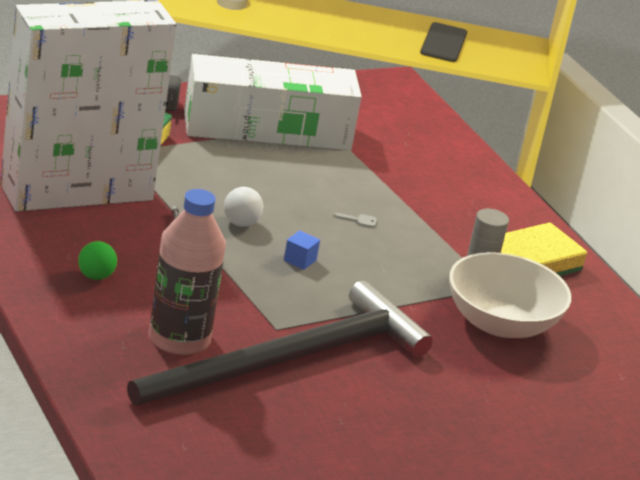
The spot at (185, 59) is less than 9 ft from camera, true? No
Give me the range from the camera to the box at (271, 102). I'd say 7.7 ft.
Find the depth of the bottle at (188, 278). 6.3 ft, roughly.
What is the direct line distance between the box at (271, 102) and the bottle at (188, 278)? Around 1.6 ft, point to point.
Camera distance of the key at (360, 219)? 7.3 ft from the camera.
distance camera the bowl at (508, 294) Depth: 7.0 ft.
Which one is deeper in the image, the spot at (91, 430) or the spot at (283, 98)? The spot at (283, 98) sits farther back.
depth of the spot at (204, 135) 7.7 ft or so.
